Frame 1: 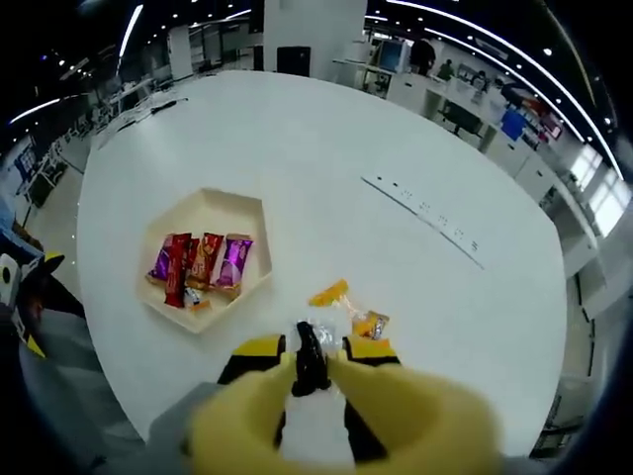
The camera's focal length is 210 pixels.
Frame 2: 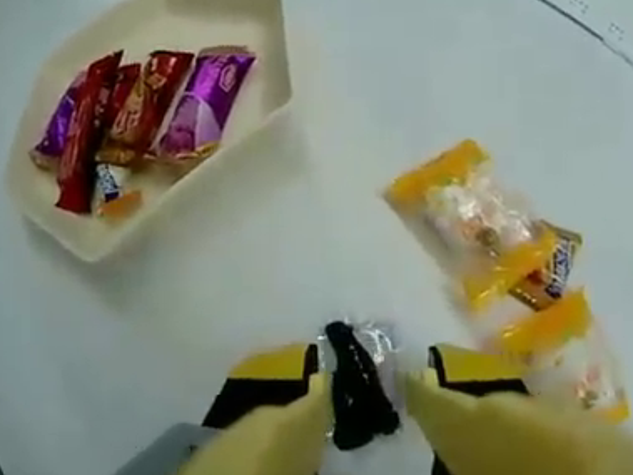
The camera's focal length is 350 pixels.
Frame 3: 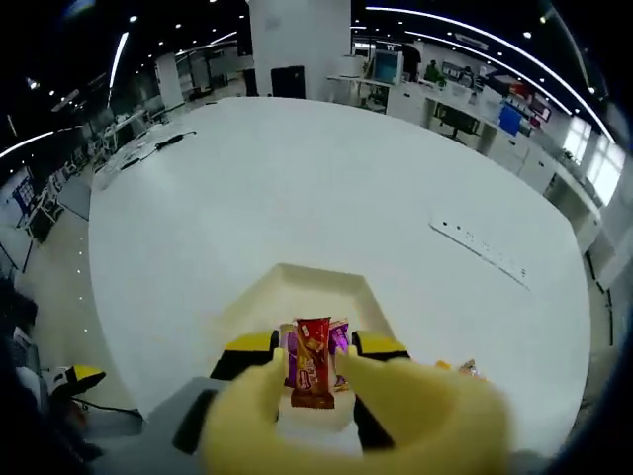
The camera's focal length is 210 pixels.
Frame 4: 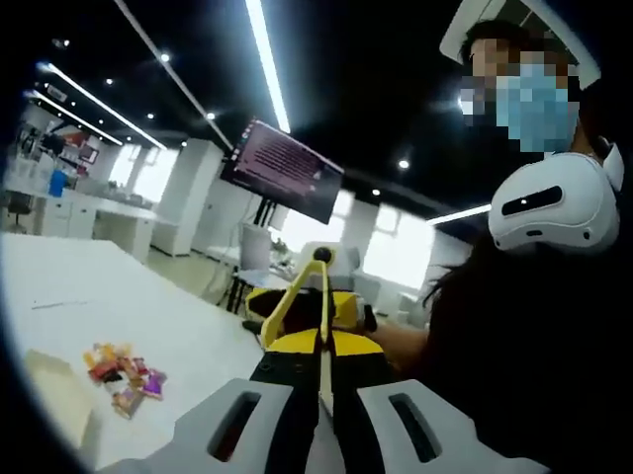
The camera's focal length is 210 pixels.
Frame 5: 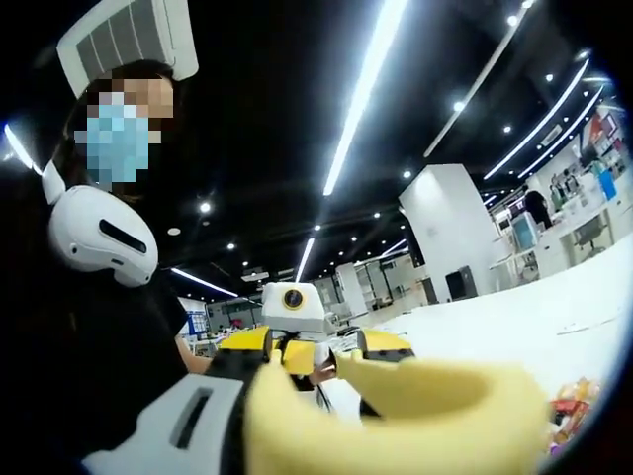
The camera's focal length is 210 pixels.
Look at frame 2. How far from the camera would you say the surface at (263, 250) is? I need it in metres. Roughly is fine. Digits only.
0.16
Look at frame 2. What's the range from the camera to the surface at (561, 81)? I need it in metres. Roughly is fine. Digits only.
0.17
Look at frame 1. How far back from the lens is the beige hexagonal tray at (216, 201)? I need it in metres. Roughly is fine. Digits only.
0.30
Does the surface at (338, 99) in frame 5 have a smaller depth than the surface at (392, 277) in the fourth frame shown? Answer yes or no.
yes
